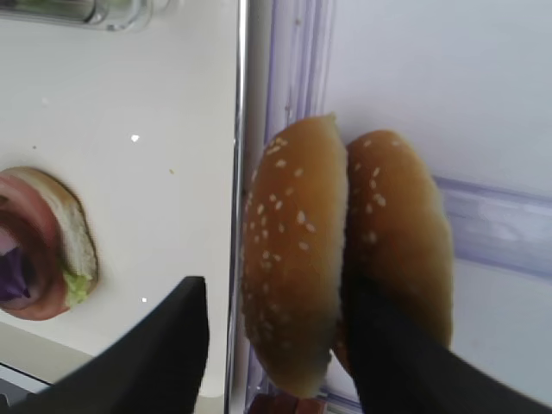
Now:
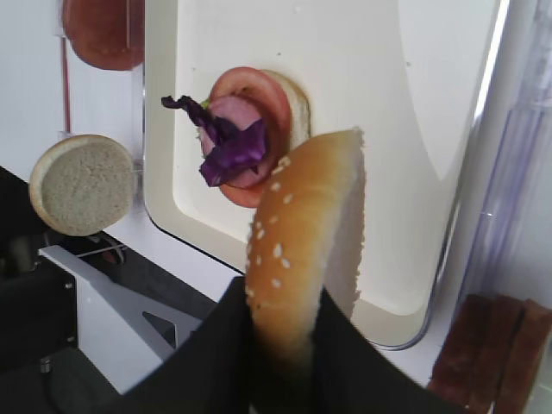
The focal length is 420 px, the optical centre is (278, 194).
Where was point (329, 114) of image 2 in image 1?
[104, 214]
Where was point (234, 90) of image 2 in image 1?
out of view
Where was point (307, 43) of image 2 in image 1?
[62, 140]
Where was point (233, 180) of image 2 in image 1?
[4, 303]
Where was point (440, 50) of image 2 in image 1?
[197, 162]
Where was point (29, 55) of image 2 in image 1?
out of view
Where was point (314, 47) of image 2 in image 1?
[71, 144]
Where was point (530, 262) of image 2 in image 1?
hidden
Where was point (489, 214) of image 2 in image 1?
hidden
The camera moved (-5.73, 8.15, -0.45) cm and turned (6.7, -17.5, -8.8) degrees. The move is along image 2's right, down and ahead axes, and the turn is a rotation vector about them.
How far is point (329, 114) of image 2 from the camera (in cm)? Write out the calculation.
Match in image 1: (104, 214)
Lens distortion: small
Without the rotation = (104, 214) rotated by (-6.7, 17.5, 8.8) degrees = (235, 245)
Parallax in y = 245 - 114 = 131 px
Pixels from centre = 245 - 194 = 51 px
Depth = (focal length * move down - pixels from centre * move ahead) / parallax = (420 * 8.15 - 51 * (-0.45)) / 131 = (3423 - (-22.95)) / 131 = 3445.95 / 131 = 26.3 cm
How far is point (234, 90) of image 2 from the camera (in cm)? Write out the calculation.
Match in image 1: out of view, so can't triangulate
Depth ~ 27.6 cm
